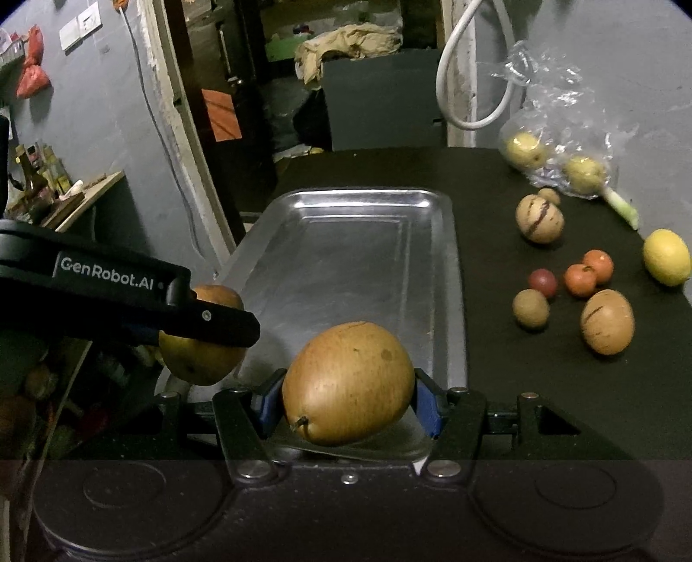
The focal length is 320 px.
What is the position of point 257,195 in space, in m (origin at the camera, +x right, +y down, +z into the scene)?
(-0.516, -0.561, 1.678)

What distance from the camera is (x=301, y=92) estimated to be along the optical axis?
1.424m

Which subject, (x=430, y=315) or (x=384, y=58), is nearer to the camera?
(x=430, y=315)

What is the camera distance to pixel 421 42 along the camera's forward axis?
0.976 m

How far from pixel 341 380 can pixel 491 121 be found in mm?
698

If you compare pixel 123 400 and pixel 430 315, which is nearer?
pixel 430 315

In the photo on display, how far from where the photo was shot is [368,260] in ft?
0.962

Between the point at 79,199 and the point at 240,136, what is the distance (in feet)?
3.364

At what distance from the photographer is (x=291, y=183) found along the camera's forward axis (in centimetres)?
43.4

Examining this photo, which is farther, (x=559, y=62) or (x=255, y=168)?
(x=255, y=168)

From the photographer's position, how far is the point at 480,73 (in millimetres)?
573

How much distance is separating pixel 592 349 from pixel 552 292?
0.057 meters

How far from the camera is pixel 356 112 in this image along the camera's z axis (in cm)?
101.0

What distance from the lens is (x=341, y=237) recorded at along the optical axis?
0.322 metres

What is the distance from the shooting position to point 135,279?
90mm

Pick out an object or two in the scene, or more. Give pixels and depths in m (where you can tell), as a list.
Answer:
- red plum [543,281]: 0.223 m
- plastic bag [558,143]: 0.330 m
- brown kiwi [531,308]: 0.203 m
- lemon [666,257]
- black table [541,389]
- brown pear [348,383]: 0.108 m

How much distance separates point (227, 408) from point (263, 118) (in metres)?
1.702

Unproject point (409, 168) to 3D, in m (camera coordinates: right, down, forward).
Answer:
(0.083, -0.181, 0.426)
